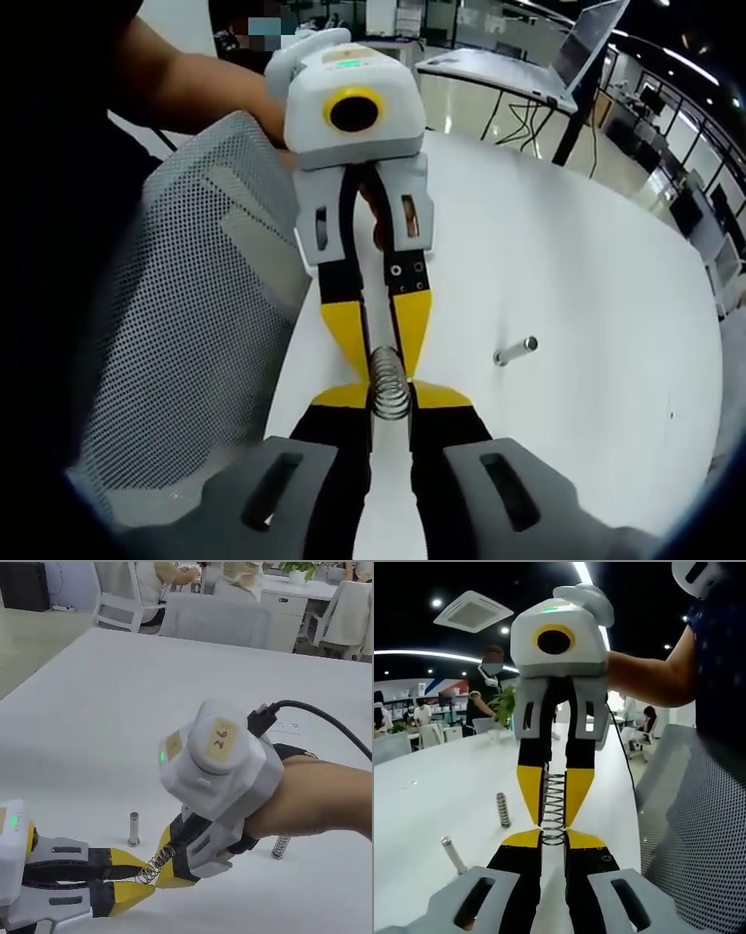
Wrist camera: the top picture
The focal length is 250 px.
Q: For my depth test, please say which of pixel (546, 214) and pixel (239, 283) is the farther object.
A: pixel (546, 214)
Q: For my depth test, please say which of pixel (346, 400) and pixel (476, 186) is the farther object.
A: pixel (476, 186)
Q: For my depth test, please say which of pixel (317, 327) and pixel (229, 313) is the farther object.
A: pixel (317, 327)
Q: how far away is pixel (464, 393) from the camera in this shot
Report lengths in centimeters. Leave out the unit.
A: 19.3
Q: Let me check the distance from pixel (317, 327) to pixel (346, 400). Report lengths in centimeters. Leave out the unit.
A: 14.7
